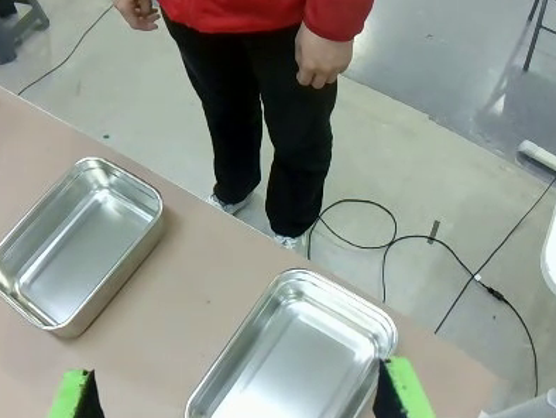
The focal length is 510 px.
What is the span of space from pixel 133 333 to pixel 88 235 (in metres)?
0.13

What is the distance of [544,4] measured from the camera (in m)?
1.85

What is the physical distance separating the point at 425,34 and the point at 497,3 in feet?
1.79

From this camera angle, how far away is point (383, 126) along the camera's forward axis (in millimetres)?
1804

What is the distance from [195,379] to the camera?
47.0cm

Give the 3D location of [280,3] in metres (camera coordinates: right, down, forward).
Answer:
(0.009, -0.298, 0.702)

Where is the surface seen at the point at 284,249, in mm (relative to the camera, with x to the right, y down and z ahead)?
(7, 43, 545)

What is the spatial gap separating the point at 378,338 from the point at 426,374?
2.75 inches

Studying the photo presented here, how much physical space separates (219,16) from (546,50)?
77.10 inches

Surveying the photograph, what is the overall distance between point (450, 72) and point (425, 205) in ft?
2.21

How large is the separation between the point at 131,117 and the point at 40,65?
1.980 ft

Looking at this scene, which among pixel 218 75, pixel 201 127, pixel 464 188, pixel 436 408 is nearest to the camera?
pixel 436 408

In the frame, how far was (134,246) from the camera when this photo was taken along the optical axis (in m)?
0.49

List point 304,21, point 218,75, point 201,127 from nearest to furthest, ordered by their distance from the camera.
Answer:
1. point 304,21
2. point 218,75
3. point 201,127

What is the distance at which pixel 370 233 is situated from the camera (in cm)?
157.7

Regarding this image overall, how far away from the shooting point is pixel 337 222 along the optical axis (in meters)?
1.60

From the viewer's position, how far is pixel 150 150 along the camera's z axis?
5.771 ft

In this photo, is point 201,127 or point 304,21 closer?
point 304,21

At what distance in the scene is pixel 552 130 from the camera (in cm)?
182.2

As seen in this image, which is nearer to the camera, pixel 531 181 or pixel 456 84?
pixel 531 181

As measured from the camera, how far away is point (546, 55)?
2.06 metres

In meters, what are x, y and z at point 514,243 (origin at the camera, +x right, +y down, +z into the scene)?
(0.786, 0.104, 1.564)

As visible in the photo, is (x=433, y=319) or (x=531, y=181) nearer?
(x=433, y=319)
